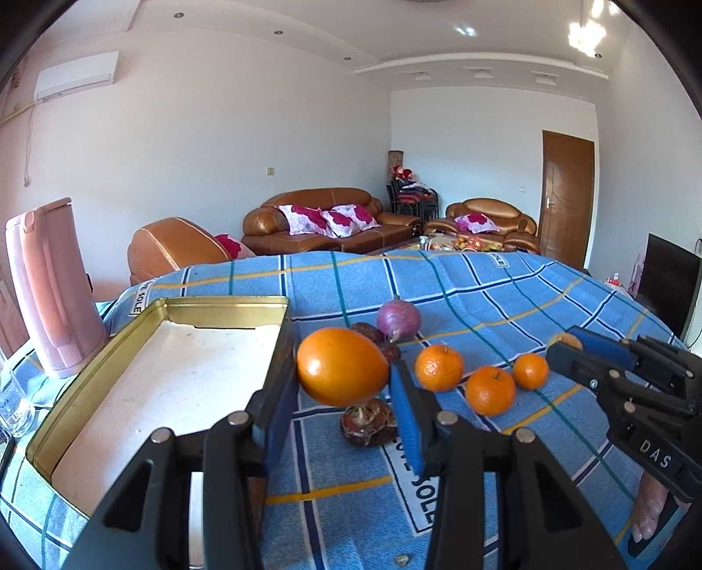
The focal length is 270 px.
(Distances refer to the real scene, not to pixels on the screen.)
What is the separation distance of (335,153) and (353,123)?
0.650m

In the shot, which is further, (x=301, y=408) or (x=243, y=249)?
(x=243, y=249)

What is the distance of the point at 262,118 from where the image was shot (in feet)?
7.518

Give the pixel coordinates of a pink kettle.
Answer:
(53, 285)

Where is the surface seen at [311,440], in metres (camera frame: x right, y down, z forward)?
(-0.025, 0.109, 0.186)

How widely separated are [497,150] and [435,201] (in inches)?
53.78

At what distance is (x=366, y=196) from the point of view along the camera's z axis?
11.413 feet

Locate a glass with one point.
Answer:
(16, 404)

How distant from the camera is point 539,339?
0.951ft

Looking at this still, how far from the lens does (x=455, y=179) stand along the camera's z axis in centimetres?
365.4

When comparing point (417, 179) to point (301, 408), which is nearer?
point (301, 408)

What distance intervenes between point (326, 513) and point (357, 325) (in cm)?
20.1

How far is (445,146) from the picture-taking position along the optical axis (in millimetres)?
3544

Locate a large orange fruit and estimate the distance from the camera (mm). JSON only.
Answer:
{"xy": [342, 366], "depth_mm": 104}

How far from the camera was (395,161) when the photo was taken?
4.131 metres

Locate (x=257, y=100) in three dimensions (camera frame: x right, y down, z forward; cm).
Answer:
(-90.7, -211.9, 215.9)

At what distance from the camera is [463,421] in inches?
2.88

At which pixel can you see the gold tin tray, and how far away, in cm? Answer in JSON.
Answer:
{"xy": [220, 309], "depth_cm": 31.5}

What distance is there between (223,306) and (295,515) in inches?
10.04

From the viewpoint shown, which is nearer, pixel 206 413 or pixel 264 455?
pixel 264 455

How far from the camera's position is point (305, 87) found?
2.504 metres

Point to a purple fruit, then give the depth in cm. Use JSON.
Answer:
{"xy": [398, 319], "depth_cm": 29.0}
